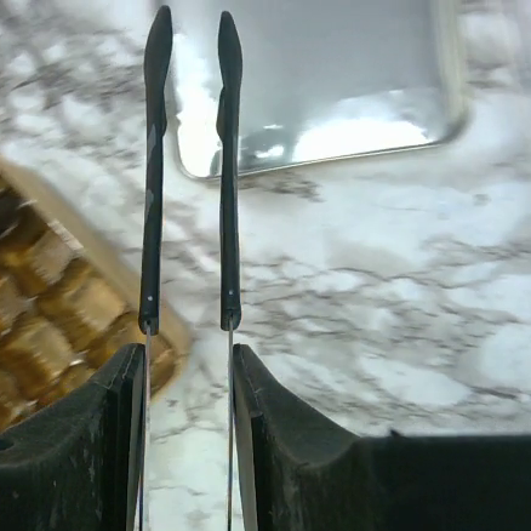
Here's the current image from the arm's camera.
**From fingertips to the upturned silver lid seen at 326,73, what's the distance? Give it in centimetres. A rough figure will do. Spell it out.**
Twenty-four centimetres

